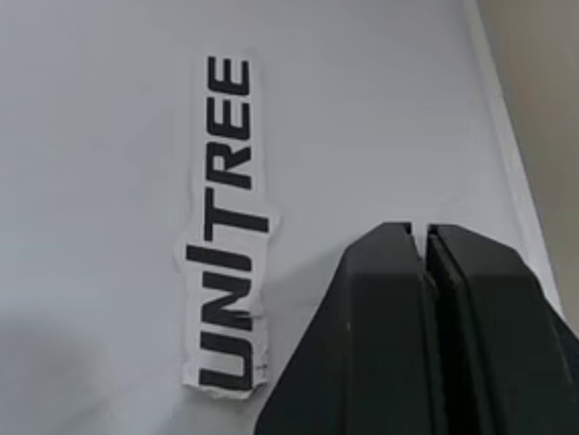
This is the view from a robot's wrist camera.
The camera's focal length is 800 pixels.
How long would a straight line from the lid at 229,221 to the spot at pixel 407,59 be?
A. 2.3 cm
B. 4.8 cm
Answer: B
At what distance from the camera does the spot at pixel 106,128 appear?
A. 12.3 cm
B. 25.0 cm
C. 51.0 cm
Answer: A
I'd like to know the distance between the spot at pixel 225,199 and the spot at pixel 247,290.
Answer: 1.5 cm
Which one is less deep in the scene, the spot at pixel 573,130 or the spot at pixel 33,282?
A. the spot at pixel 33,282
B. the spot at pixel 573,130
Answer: A
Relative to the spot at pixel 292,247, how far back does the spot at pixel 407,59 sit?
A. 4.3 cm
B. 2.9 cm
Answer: B
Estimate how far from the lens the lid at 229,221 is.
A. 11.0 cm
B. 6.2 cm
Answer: A
